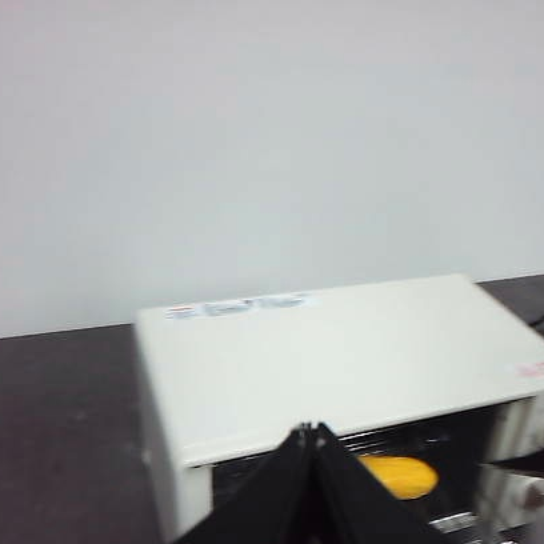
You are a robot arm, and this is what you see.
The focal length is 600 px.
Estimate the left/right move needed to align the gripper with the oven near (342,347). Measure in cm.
Right 2.6 centimetres.
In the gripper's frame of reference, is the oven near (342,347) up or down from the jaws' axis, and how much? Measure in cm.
Down 13.7 centimetres.
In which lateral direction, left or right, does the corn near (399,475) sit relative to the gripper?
Right.
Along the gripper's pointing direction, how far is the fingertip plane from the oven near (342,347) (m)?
0.385 metres.
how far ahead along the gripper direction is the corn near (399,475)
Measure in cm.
34.1 centimetres.
